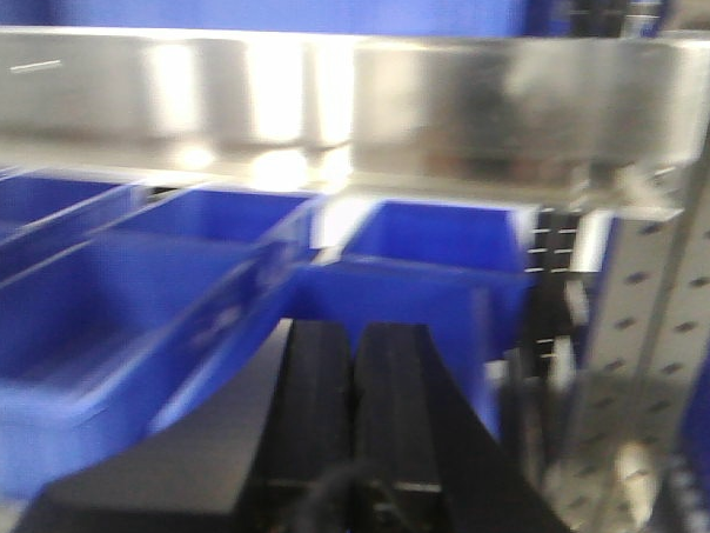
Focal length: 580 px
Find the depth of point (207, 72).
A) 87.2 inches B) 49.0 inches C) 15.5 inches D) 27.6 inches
C

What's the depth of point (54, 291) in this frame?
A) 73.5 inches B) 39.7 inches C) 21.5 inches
B

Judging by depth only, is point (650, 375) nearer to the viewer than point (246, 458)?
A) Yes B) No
B

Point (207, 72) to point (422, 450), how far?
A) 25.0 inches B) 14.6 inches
B

